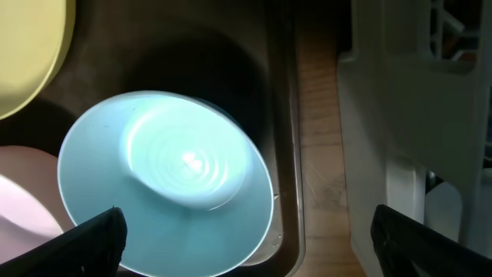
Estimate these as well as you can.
Prompt: What move in the gripper's own frame would carry the fingertips to the yellow plate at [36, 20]?
Response: 12.6 cm to the left, 7.3 cm up, 9.3 cm forward.

